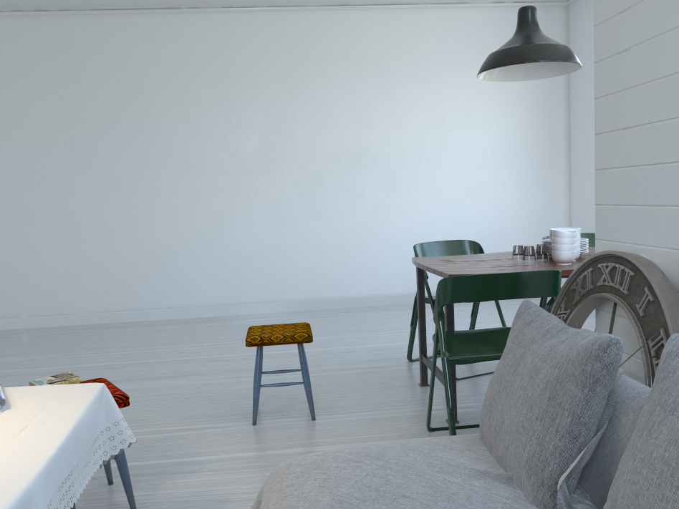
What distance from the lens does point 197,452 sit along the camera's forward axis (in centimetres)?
357

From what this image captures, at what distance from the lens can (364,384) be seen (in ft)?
15.4

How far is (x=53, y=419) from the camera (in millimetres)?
2095

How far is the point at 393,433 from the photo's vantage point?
3708 mm

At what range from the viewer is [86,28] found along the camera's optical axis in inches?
292

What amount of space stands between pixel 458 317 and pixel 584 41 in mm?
3641

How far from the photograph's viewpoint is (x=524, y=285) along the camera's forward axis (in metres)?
3.11

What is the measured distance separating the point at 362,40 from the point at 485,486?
22.2 feet

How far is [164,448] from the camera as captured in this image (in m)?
3.65

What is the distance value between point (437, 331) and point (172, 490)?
155 cm

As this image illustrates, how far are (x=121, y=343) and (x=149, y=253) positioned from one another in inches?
59.9

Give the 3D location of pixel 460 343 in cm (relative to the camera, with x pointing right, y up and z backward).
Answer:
(66, -48, -345)

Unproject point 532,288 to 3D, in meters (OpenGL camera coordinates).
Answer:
(0.95, -0.17, -3.13)

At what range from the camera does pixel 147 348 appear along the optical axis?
622 cm

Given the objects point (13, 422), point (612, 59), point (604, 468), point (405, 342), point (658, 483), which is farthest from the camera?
point (405, 342)

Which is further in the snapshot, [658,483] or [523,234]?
[523,234]

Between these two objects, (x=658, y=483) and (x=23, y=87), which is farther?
(x=23, y=87)

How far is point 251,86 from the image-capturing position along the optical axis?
7649mm

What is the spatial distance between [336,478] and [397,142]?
6.31 m

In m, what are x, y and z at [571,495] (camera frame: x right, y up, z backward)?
(0.62, -0.65, -1.70)

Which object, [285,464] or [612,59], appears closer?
[285,464]

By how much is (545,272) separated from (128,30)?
620 cm

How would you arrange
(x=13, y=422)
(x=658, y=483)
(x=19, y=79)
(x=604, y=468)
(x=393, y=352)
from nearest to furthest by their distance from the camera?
1. (x=658, y=483)
2. (x=604, y=468)
3. (x=13, y=422)
4. (x=393, y=352)
5. (x=19, y=79)
